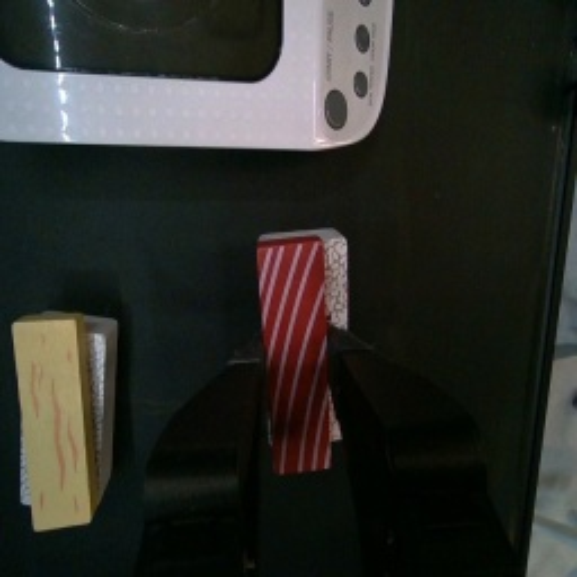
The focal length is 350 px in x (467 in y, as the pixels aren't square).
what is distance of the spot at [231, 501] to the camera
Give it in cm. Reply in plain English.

In camera coordinates, the spot at [231, 501] has a depth of 7.0 cm.

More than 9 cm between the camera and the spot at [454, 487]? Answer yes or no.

No.

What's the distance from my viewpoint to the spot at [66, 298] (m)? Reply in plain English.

The camera sees the spot at [66, 298] at a depth of 0.151 m.

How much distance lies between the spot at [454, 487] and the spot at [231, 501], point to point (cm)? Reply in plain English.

The segment joining the spot at [454, 487] and the spot at [231, 501] has a length of 4.5 cm.

